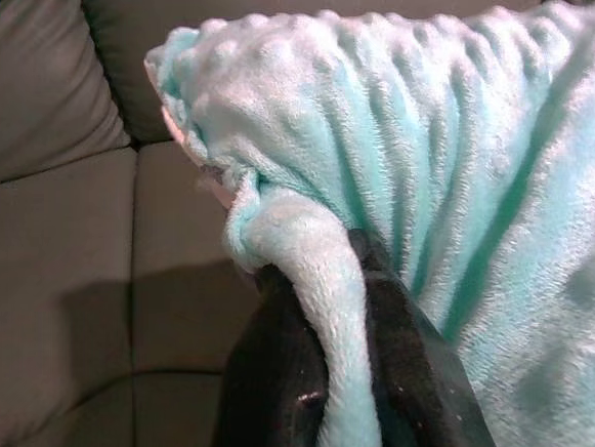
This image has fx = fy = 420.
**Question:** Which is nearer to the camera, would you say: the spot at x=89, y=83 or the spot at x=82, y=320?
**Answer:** the spot at x=82, y=320

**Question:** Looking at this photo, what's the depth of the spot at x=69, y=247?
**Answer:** around 420 millimetres

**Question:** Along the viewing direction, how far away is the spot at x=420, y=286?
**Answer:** around 95 millimetres

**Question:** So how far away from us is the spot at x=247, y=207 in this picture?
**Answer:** around 94 millimetres

